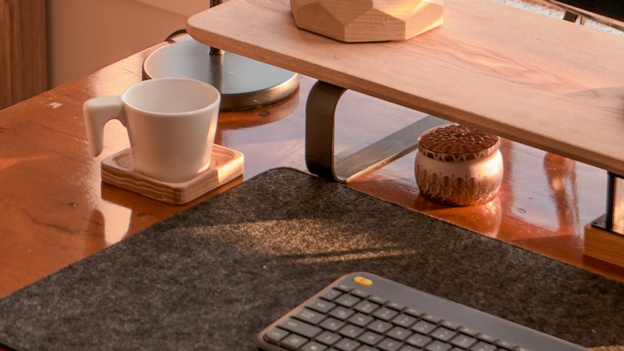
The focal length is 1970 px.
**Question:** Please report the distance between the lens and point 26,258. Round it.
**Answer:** 150 cm

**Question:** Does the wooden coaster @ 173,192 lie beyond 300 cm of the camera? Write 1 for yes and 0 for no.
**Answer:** 0

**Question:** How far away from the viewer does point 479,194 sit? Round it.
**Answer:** 158 cm

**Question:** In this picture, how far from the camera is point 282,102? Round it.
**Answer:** 176 cm

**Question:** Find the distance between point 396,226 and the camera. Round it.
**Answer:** 154 cm

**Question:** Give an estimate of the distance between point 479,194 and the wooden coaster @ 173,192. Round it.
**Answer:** 25 cm

